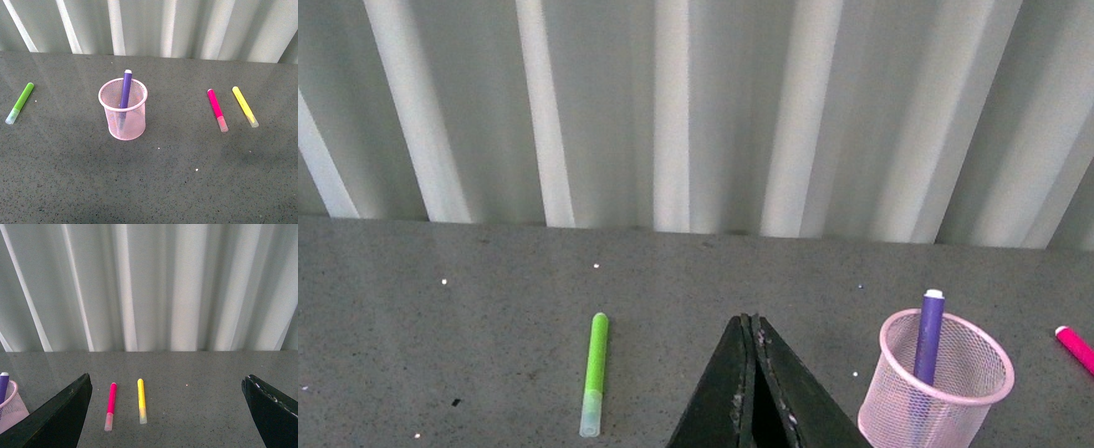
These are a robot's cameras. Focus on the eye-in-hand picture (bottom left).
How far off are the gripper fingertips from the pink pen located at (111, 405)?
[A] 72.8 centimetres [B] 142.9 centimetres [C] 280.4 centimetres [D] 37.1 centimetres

[D]

